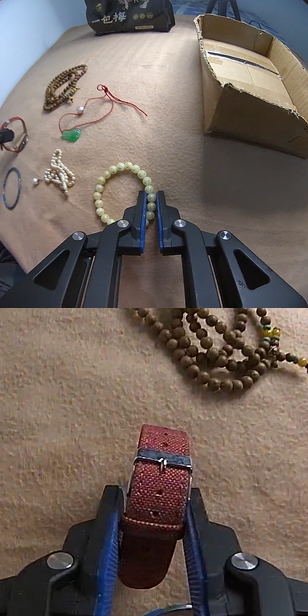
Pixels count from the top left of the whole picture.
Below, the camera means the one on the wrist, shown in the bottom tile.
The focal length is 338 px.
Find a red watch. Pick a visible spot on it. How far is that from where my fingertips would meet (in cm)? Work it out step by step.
Where the fingertips would meet: pixel (148, 500), depth ≈ 13.1 cm
Red watch: pixel (156, 504), depth ≈ 10.1 cm
Forward = object depth − fingertip depth = 10.1 − 13.1 = -3.0 cm
Right of the fingertips ≈ 0.2 cm
Down from the fingertips ≈ -0.6 cm
Total distance = √(forward² + right² + down²) = √((-3.0)² + 0.2² + (-0.6)²) = 3.1 cm
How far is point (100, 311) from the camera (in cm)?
18.6
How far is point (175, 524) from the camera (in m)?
0.099
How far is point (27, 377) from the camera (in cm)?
16.6
